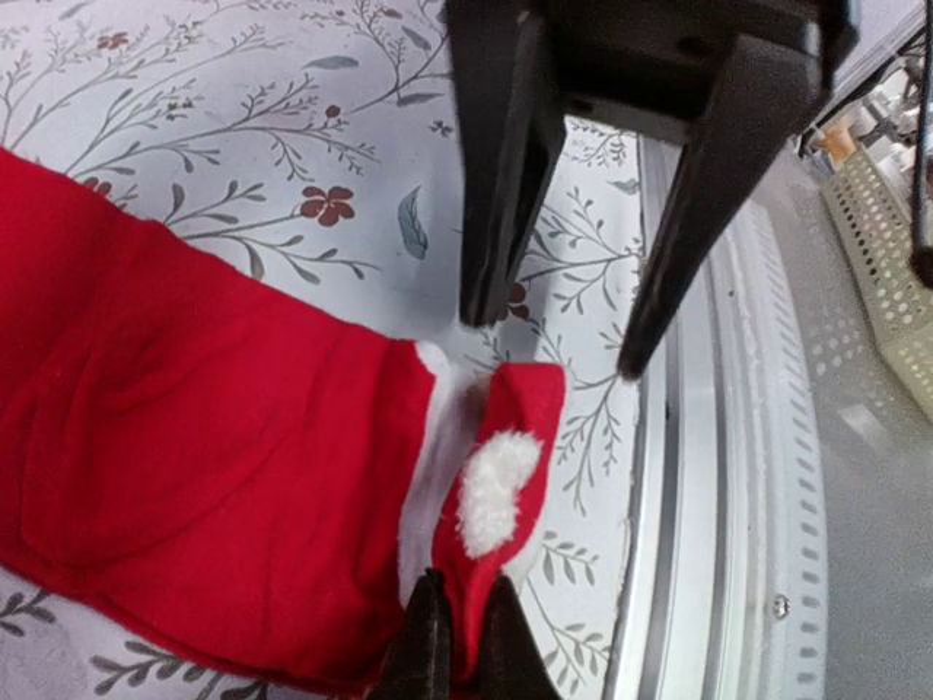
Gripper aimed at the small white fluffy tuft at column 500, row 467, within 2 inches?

yep

